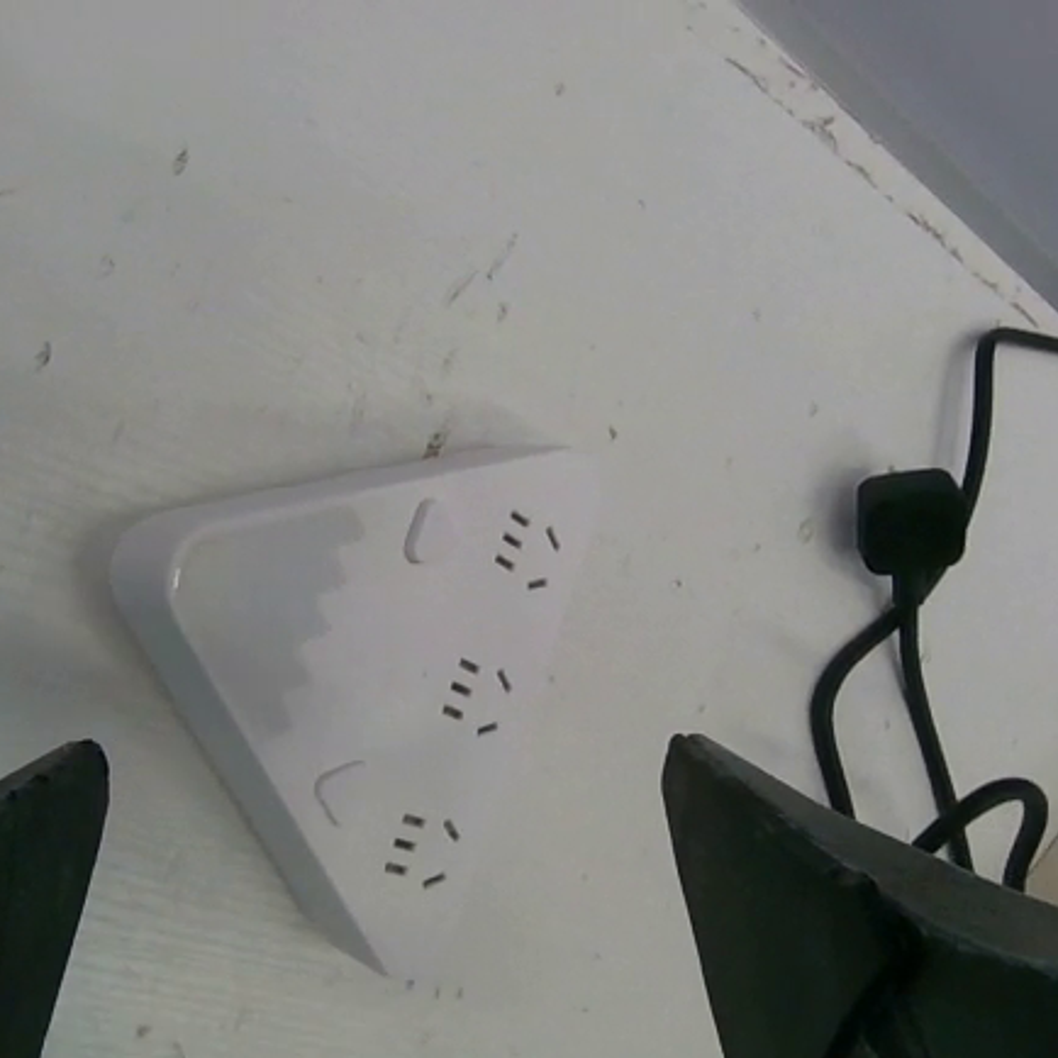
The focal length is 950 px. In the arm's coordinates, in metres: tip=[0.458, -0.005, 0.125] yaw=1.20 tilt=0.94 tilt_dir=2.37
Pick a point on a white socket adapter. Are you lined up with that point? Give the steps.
White socket adapter: at (352, 632)
Spot straight below the gripper: (253, 702)
Gap right in the image ~ 0.025 m
Gap up in the image ~ 0.015 m
Image right, in the arm's axes = (cos(yaw), sin(yaw)) = (cos(1.20), sin(1.20)) = (0.362, 0.932)
Image up, in the arm's axes = (-sin(yaw), cos(yaw)) = (-0.932, 0.362)
Move = gap right * image right + gap up * image up = 0.025 * (0.362, 0.932) + 0.015 * (-0.932, 0.362) = (-0.005, 0.029) m
Target = tip + move = (0.458, -0.005) + (-0.005, 0.029) = (0.453, 0.024) m
Length of the move = sqrt((-0.005)**2 + 0.029**2) = 0.029 m
Lined up (within 0.02 m)? 0.029 >= 0.02, so no
